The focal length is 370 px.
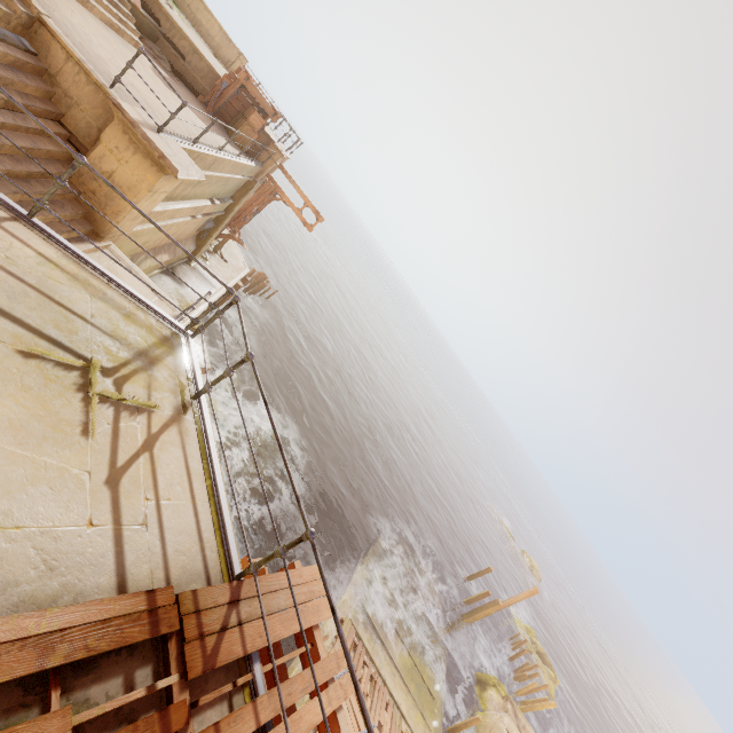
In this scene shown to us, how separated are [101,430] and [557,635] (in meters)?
63.3

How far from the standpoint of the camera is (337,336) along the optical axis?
1772 inches

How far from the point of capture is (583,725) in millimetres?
35375

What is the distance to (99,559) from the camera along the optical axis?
2764 mm

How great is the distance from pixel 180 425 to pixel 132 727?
2.61 metres

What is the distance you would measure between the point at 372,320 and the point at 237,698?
7640 centimetres

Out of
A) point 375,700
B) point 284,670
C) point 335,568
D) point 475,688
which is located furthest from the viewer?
point 475,688

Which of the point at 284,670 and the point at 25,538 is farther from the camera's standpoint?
the point at 284,670

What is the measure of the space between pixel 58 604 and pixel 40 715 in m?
0.56

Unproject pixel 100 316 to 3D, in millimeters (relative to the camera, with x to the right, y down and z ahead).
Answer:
(-3051, -571, 4199)

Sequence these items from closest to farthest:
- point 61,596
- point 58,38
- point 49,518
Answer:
point 61,596, point 49,518, point 58,38

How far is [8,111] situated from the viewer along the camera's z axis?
607 cm

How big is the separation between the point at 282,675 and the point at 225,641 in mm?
1147

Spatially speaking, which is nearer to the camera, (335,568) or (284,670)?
(284,670)

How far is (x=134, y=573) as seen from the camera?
9.55 ft

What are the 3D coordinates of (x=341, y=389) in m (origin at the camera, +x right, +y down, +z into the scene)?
(-2.32, 2.21, 34.50)

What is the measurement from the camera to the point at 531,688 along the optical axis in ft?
78.9

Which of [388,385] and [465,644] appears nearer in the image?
[465,644]

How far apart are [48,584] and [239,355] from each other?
20.9 m

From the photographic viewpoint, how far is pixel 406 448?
41.0m

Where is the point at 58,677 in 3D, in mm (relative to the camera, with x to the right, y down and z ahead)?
(-1844, 1864, 2197)

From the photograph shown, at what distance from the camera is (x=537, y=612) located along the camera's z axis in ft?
154

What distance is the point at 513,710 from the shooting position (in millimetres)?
20031
